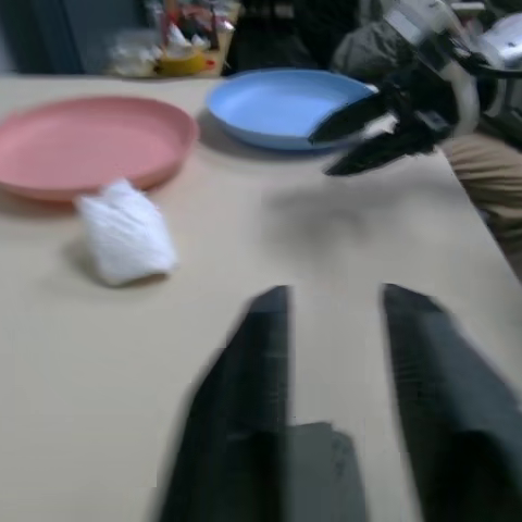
Estimate the white cloth at (129, 241)'s real width, not how big it looks in the image.
0.048 m
i need the depth for the white cloth at (129, 241)
Roughly 0.266 m.
